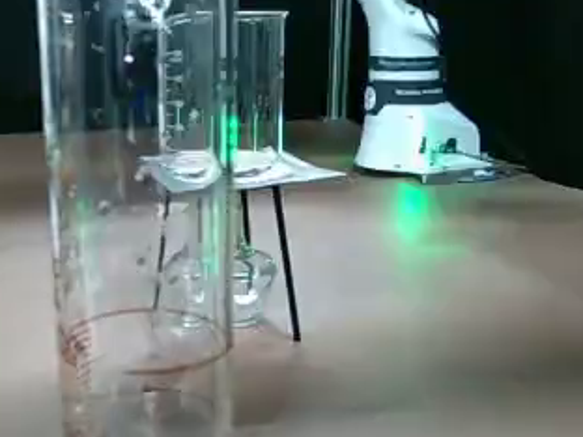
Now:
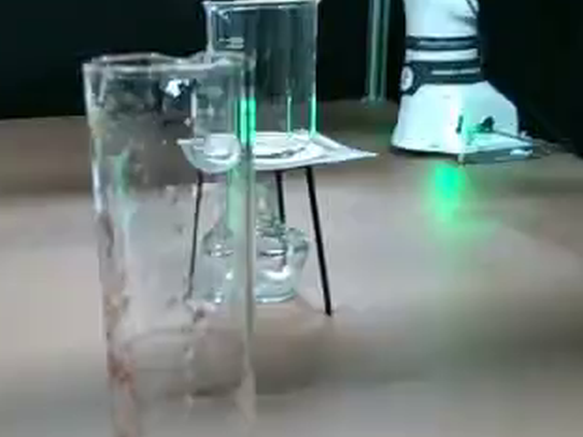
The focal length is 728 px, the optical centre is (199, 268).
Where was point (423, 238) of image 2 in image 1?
[390, 259]
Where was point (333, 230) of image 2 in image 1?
[300, 252]
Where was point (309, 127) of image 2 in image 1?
[275, 146]
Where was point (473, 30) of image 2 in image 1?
[434, 51]
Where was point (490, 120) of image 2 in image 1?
[453, 141]
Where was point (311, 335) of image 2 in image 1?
[279, 363]
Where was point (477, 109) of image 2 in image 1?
[440, 129]
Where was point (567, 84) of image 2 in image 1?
[527, 106]
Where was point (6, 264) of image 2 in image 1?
out of view
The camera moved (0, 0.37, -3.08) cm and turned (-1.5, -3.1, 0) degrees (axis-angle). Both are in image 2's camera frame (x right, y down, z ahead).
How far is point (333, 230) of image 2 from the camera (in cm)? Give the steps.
Match in image 1: (300, 252)
Lens distortion: small
Corrected for the turn = (300, 252) rotated by (1.5, 3.1, 0) degrees = (341, 233)
Disparity in x = 341 - 333 = 8 px, too small to triangulate
Depth ≈ 81.5 cm
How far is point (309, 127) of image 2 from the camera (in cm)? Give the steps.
Match in image 1: (275, 146)
Lens distortion: small
Corrected for the turn = (275, 146) rotated by (1.5, 3.1, 0) degrees = (316, 125)
Disparity in x = 316 - 309 = 7 px, too small to triangulate
Depth ≈ 60.8 cm
